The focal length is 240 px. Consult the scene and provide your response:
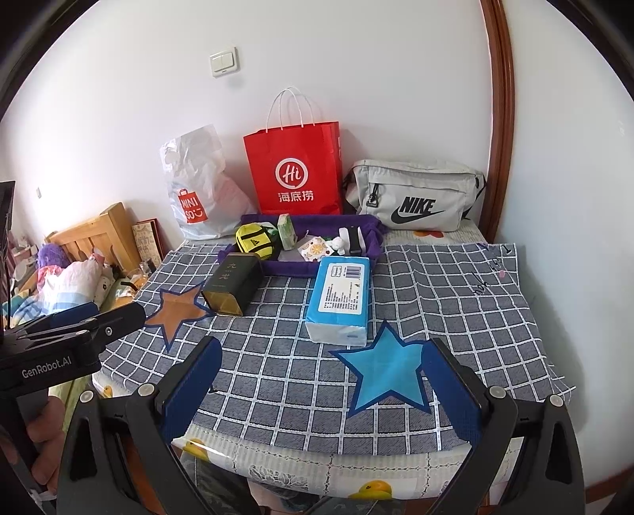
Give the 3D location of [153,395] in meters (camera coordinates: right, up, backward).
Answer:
(-0.058, -0.043, -0.060)

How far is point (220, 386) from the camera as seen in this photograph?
12.85 inches

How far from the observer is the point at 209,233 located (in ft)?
2.149

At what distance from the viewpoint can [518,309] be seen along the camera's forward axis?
362 millimetres

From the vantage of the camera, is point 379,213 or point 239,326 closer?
point 239,326

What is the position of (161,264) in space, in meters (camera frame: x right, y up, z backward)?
(-0.467, 0.014, -0.600)

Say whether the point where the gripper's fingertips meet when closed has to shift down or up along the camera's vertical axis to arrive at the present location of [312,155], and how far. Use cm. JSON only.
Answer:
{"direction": "up", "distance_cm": 31.8}

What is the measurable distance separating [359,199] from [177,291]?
52.0 centimetres

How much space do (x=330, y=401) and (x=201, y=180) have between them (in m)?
0.572

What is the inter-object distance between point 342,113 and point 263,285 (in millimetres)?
509

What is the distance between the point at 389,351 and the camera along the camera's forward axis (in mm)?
352

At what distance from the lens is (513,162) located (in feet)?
1.650

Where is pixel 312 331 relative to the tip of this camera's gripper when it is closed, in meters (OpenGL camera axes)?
(-0.016, -0.057, -0.233)

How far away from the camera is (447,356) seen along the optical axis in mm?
89

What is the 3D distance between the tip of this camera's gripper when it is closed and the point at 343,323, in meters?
0.218

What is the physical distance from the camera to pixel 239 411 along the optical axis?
29.4 centimetres

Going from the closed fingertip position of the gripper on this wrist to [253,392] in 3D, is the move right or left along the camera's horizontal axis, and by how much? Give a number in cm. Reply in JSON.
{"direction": "left", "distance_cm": 10.3}

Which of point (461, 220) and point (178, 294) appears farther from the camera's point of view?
point (461, 220)

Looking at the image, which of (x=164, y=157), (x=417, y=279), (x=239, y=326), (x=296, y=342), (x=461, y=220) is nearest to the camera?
(x=296, y=342)

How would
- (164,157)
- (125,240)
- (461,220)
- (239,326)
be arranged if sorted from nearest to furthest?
(239,326) < (164,157) < (461,220) < (125,240)

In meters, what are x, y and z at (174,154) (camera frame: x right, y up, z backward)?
(-0.377, 0.294, -0.486)

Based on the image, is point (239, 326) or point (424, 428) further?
point (239, 326)

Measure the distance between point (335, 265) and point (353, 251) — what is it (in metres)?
0.100

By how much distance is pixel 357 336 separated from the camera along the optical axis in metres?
0.352

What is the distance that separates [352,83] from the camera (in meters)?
0.522

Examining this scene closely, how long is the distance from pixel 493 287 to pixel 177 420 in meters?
0.550

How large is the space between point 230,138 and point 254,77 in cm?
21.1
